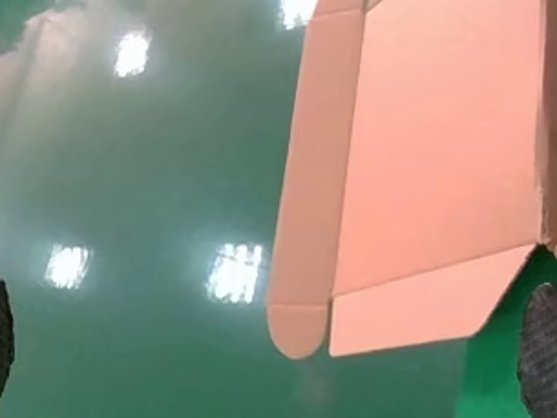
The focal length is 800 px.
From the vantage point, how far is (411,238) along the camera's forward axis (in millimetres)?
502

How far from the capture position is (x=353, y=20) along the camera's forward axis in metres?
0.625

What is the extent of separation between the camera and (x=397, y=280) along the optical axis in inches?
19.54

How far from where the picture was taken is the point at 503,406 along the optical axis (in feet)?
1.398

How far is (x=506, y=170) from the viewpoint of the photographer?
47.2 centimetres

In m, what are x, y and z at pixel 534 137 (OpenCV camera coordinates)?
(0.144, -0.040, 0.468)

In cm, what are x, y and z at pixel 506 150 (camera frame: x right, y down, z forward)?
(13.2, -3.3, 47.9)

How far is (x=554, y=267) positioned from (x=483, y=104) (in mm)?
118

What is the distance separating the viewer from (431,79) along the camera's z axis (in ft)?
1.774

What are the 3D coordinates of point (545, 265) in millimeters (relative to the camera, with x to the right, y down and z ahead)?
(143, 31, 440)

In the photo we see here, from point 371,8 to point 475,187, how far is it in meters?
0.188

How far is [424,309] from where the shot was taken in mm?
460

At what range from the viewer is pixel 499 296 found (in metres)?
0.417

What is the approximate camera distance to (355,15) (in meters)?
0.626
